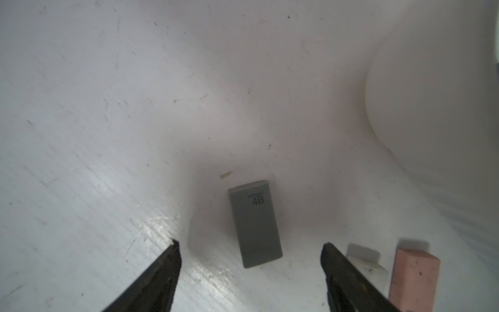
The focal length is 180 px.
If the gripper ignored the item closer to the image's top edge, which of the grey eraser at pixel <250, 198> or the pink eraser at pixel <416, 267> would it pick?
the pink eraser

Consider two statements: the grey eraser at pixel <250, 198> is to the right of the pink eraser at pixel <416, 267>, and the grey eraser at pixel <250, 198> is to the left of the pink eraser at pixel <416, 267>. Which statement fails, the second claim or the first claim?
the first claim

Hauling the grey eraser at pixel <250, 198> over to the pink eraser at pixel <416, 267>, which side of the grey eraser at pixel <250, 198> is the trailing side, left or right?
left

